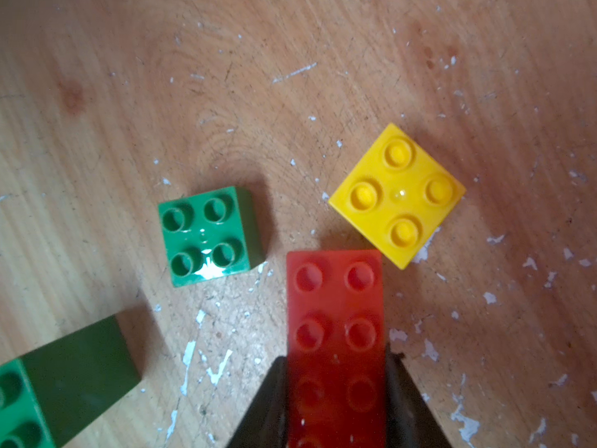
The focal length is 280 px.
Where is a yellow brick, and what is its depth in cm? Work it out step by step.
Location: (399, 193)
Edges: (364, 235), (430, 156)
Size in pixels = √((430 - 364)² + (235 - 156)²) = 103 px
Physical size ≈ 3.3 cm
Distance = focal length × physical size / size in pixels = 280 × 3.3 / 103 = 9.0 cm
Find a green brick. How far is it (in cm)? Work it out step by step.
Location: (210, 235)
Edges: (200, 194), (220, 276)
Size in pixels = √((220 - 200)² + (276 - 194)²) = 84 px
Physical size ≈ 3.0 cm
Distance = focal length × physical size / size in pixels = 280 × 3.0 / 84 = 10.0 cm
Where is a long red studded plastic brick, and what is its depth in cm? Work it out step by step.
Location: (335, 303)
Edges: (288, 359), (384, 358)
Size in pixels = √((384 - 288)² + (359 - 358)²) = 96 px
Physical size ≈ 2.9 cm
Distance = focal length × physical size / size in pixels = 280 × 2.9 / 96 = 8.5 cm
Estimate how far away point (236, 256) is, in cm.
10.4
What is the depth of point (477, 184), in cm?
12.3
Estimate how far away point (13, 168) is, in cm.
12.6
